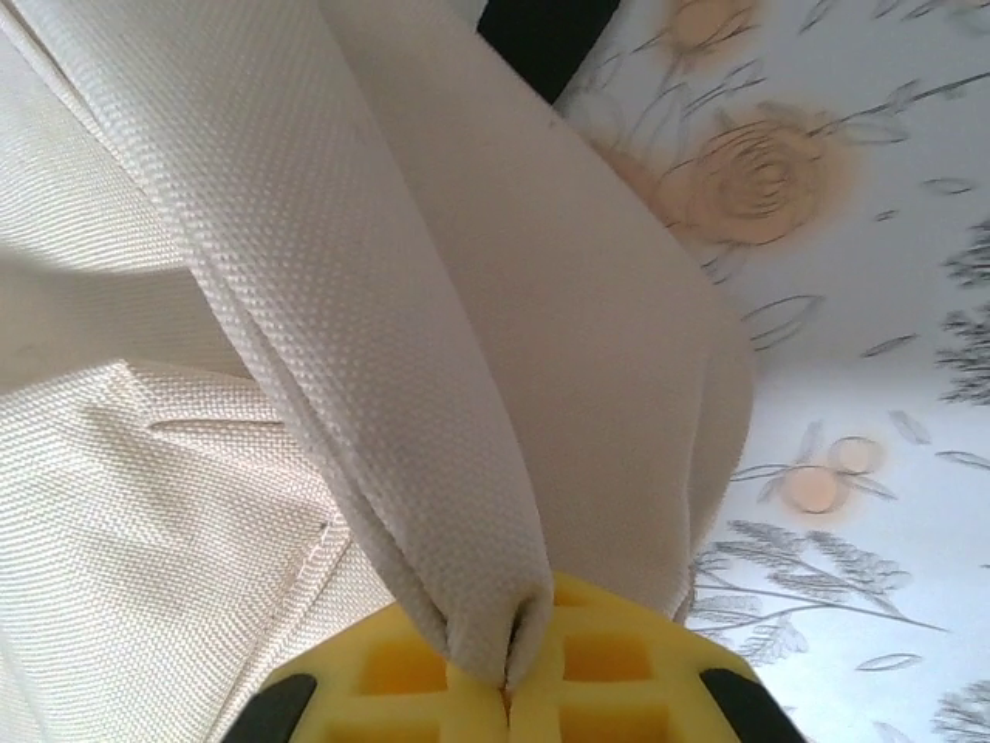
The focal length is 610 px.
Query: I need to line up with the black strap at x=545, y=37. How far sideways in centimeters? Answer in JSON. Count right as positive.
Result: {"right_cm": 1.0}
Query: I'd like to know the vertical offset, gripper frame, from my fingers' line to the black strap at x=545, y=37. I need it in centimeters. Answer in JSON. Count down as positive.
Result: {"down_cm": -8.3}
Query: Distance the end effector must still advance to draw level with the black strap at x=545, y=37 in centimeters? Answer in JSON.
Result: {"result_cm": 9.3}
